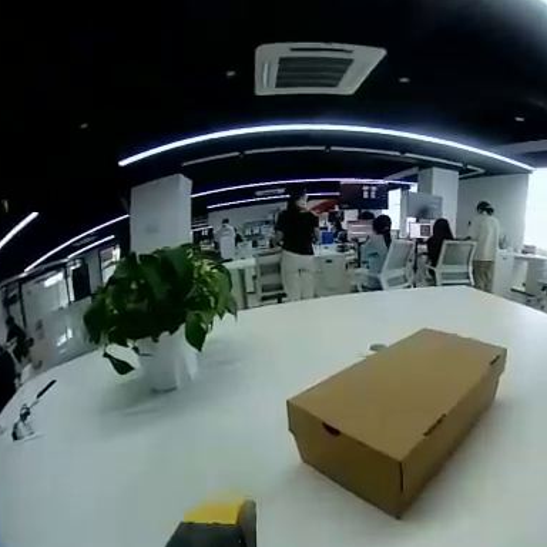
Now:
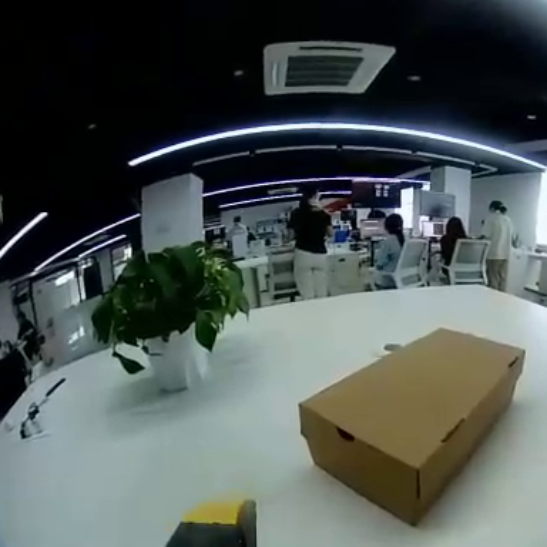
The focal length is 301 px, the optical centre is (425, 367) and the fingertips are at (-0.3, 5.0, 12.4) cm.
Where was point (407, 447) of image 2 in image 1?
[390, 441]
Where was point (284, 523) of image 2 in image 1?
[276, 519]
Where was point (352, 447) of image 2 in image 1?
[338, 442]
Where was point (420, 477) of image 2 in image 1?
[403, 470]
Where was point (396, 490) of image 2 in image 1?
[381, 484]
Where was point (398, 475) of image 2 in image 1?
[382, 468]
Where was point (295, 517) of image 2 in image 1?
[287, 513]
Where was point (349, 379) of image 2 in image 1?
[335, 378]
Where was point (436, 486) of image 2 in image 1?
[419, 481]
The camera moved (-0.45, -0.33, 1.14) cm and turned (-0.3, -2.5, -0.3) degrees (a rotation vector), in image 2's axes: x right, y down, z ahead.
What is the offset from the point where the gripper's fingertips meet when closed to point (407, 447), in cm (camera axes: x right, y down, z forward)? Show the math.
In image 1: (390, 441)
Lens distortion: small
Without the rotation = (390, 441) rotated by (0.3, 2.5, 0.3) degrees = (403, 439)
Parallax in y = 439 - 447 = -8 px, too small to triangulate
Depth by eye ≈ 25.2 cm
Right of the camera ≈ -1.6 cm
Down from the camera ≈ 6.9 cm
From the fingertips = (right, down, depth) - fingertips = (-1.6, 6.9, 25.2) - (-0.3, 5.0, 12.4) = (-1.3, 1.9, 12.8) cm
Is that point where the fingertips would close? no
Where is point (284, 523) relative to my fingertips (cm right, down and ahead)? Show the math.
In image 1: (276, 519)
Lens distortion: noticeable, but triangulation still works here
Without the rotation = (276, 519) rotated by (0.3, 2.5, 0.3) degrees = (292, 513)
Parallax in y = 513 - 523 = -10 px
Pixels from centre = 513 - 367 = 146 px
Depth = (focal length * move down - pixels from centre * move ahead) / parallax = (301 * (-0.33) - 146 * 1.14) / (-10) = (-99.33 - 166.44) / (-10) = -265.77 / (-10) = 26.6 cm
Right of the camera ≈ -15.2 cm
Down from the camera ≈ 16.8 cm
From the fingertips = (right, down, depth) - fingertips = (-15.2, 16.8, 26.6) - (-0.3, 5.0, 12.4) = (-14.9, 11.8, 14.2) cm
Is that point where the fingertips would close? no
